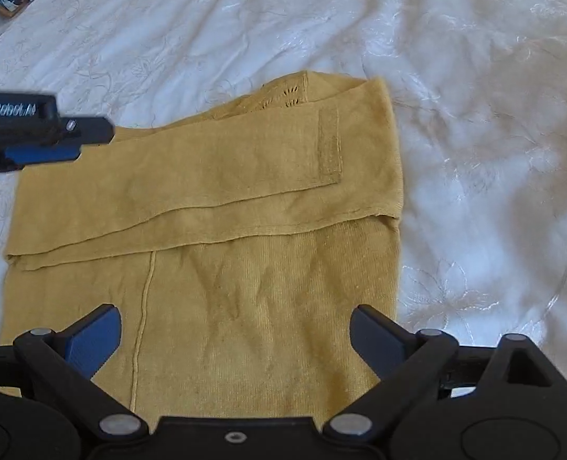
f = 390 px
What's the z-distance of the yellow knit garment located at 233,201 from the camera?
Approx. 31.7 centimetres

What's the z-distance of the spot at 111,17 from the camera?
Approx. 62.2 centimetres

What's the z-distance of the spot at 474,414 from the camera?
Approx. 5.8 centimetres

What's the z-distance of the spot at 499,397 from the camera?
Approx. 6.1 centimetres

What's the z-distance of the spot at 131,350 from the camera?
Approx. 27.3 centimetres

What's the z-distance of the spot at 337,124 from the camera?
Approx. 33.1 centimetres

